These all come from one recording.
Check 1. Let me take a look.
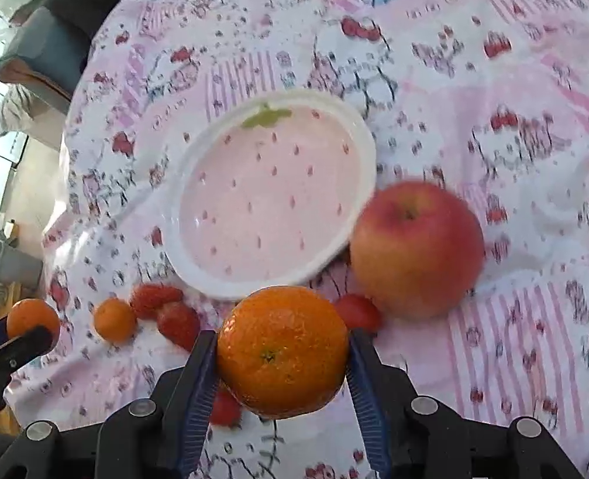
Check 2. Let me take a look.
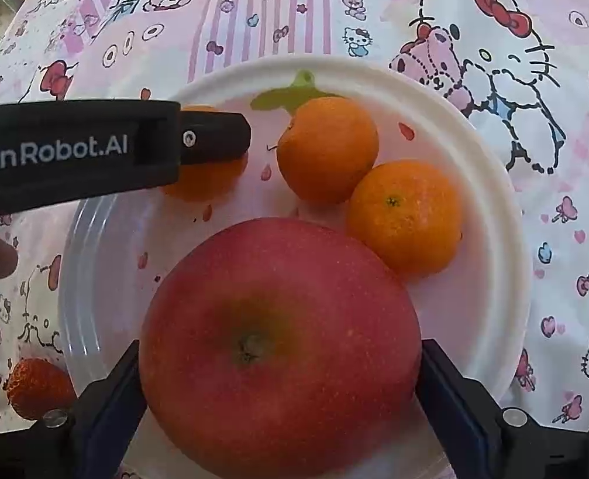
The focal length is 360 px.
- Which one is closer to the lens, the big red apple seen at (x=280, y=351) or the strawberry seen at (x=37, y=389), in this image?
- the big red apple
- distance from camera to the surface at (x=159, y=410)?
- 8.2 centimeters
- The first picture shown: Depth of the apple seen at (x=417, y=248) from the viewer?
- 17.8 centimeters
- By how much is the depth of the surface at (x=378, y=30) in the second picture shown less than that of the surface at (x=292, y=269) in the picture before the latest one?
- 9.6 centimeters
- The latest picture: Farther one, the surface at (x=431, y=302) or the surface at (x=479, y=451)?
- the surface at (x=431, y=302)
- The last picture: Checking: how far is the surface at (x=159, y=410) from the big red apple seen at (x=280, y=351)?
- 3.7 centimeters
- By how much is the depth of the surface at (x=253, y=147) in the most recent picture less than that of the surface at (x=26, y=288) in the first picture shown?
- 114.1 centimeters
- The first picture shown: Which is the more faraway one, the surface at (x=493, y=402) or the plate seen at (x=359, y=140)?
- the plate seen at (x=359, y=140)
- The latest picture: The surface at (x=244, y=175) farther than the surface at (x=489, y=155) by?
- 4.9 centimeters
